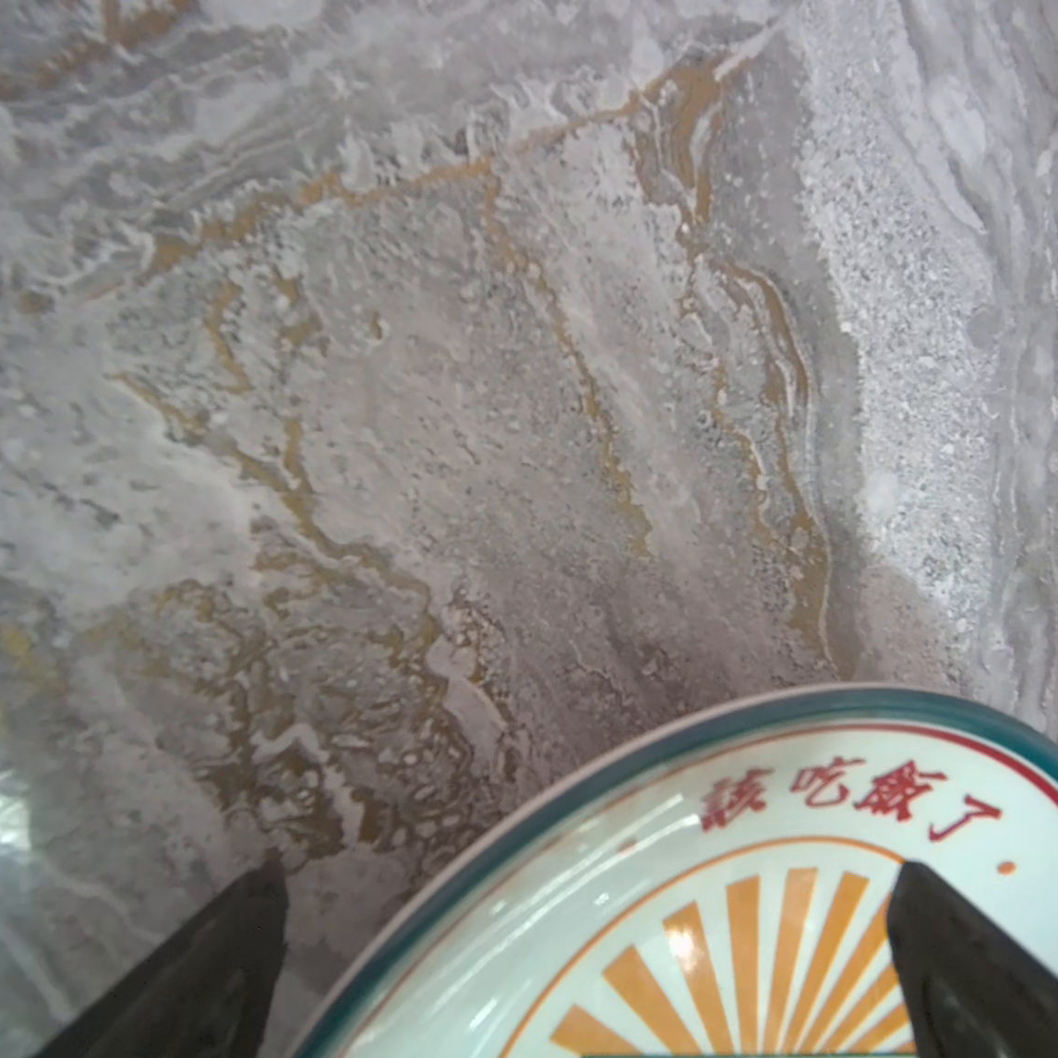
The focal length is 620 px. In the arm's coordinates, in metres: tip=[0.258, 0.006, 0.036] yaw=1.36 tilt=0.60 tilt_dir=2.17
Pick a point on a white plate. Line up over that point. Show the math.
White plate: at (640, 955)
Where the gripper would land: (522, 823)
Error right in the picture ≈ 0.017 m
Error up in the picture ≈ -0.020 m
Picture right, in the arm's axes = (cos(yaw), sin(yaw)) = (cos(1.36), sin(1.36)) = (0.209, 0.978)
Picture up, in the arm's axes = (-sin(yaw), cos(yaw)) = (-0.978, 0.209)
Move = error right × picture right + error up × picture up = 0.017 × (0.209, 0.978) + (-0.020) × (-0.978, 0.209) = (0.023, 0.012) m
New position = tip + move = (0.258, 0.006) + (0.023, 0.012) = (0.281, 0.018) m
Distance to move = √(0.023² + 0.012²) = 0.026 m
Lined up to begin with (within 0.02 m)? 0.026 ≥ 0.02, so no
